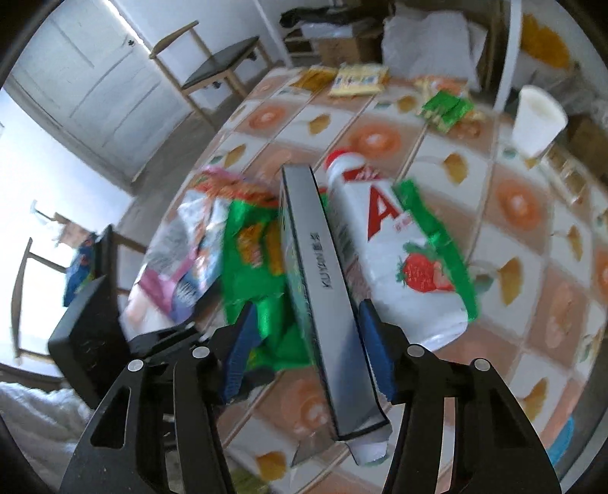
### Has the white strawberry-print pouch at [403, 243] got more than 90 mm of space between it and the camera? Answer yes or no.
Yes

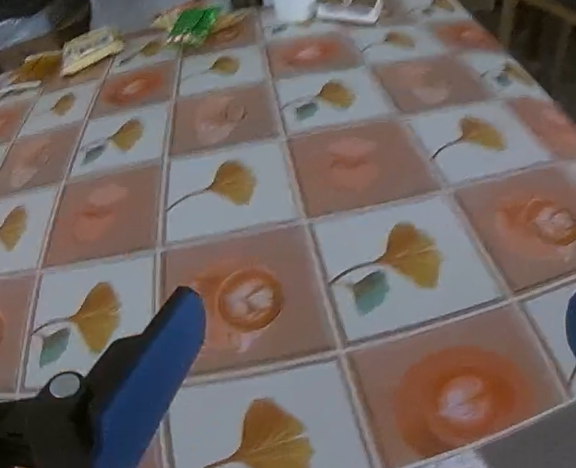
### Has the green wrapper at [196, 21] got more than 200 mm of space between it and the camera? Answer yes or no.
Yes

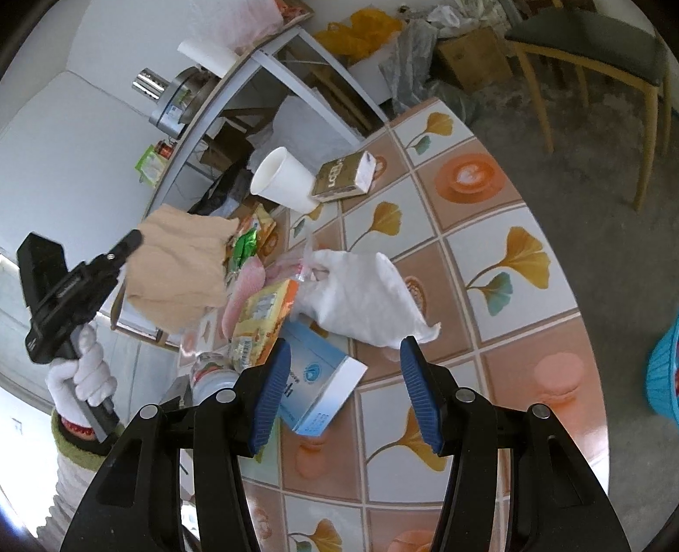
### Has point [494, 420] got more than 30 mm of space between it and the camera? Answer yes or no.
Yes

